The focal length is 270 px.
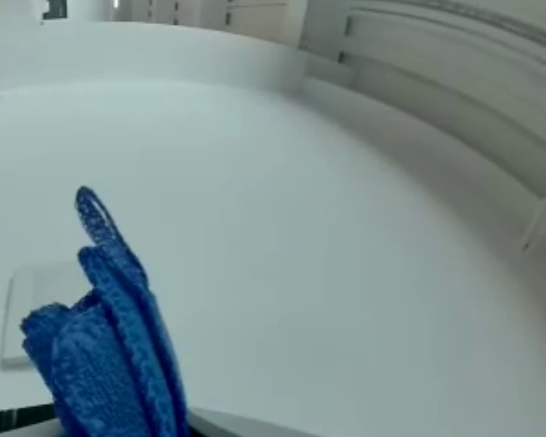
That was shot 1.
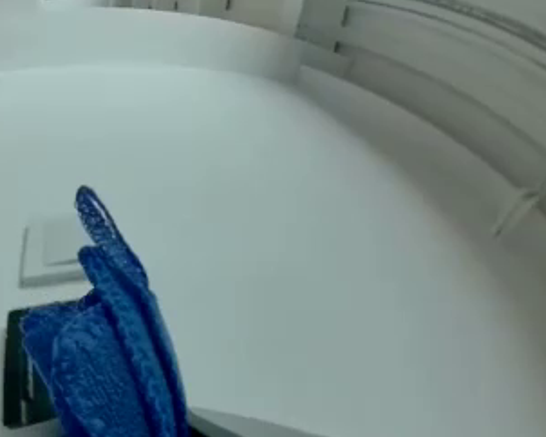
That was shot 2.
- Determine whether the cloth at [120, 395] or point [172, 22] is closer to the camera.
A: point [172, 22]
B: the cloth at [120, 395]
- B
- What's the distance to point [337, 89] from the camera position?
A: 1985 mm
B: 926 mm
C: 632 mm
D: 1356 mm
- D
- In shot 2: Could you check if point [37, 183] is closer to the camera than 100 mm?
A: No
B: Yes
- A
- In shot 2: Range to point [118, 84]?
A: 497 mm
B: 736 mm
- B
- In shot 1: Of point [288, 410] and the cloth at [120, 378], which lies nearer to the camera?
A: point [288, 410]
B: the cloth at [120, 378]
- B
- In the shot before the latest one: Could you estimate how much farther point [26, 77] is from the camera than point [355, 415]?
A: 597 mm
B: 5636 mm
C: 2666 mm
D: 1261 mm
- A
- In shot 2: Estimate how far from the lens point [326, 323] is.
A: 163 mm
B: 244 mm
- B
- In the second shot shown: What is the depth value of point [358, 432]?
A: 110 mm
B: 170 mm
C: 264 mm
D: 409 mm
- B
